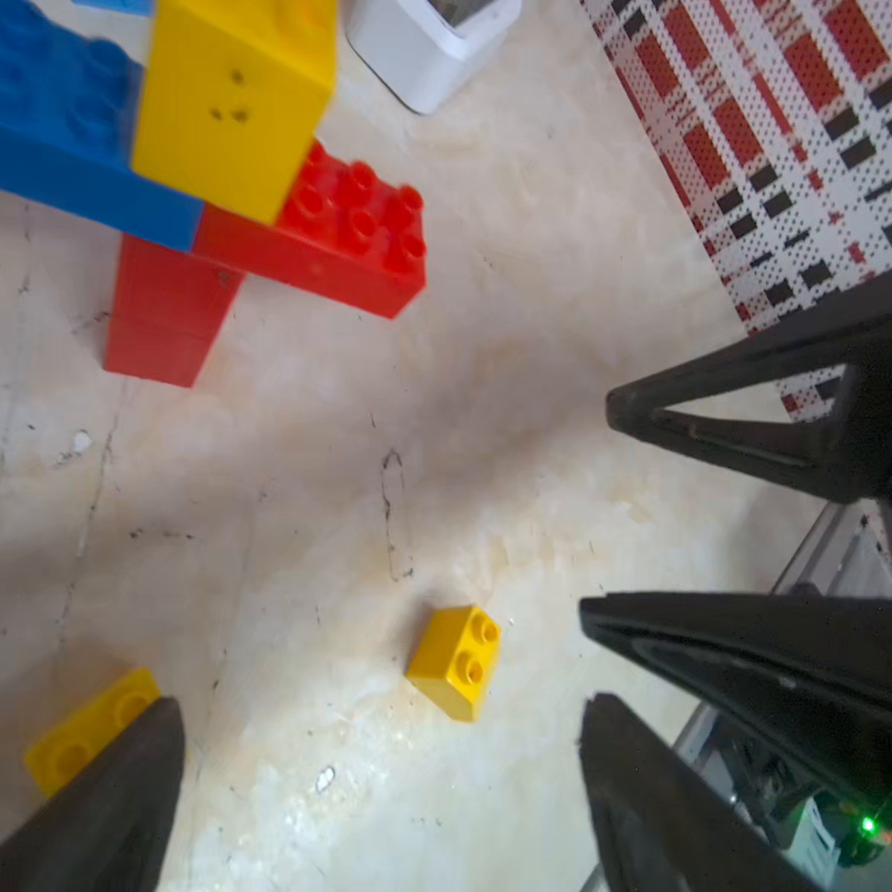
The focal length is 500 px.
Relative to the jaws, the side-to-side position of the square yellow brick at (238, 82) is 3 cm left.
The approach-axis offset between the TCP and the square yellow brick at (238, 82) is 5 cm.
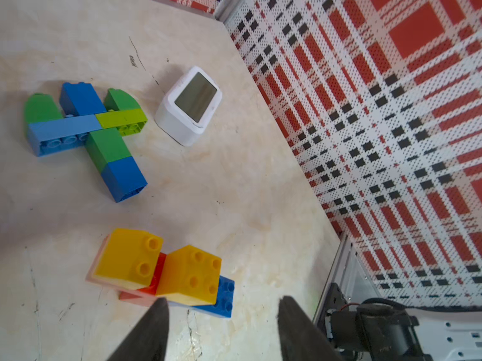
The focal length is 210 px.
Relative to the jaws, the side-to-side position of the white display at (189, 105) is 5 cm left.
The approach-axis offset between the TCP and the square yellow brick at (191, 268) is 5 cm.
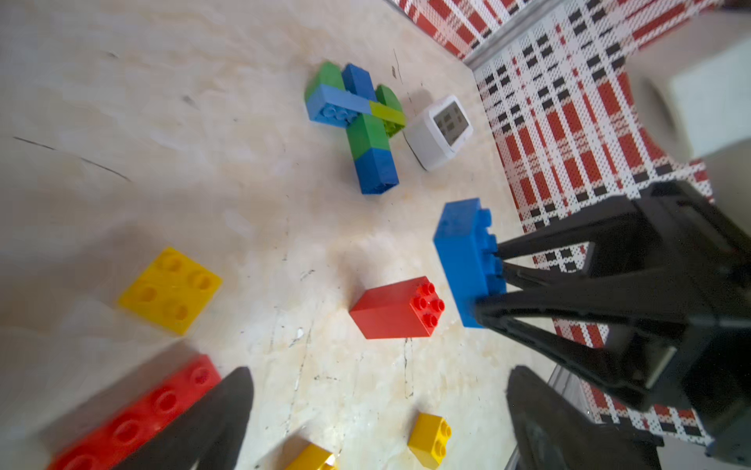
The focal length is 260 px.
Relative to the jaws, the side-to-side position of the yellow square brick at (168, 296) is 11 cm left.
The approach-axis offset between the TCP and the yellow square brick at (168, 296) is 4 cm.
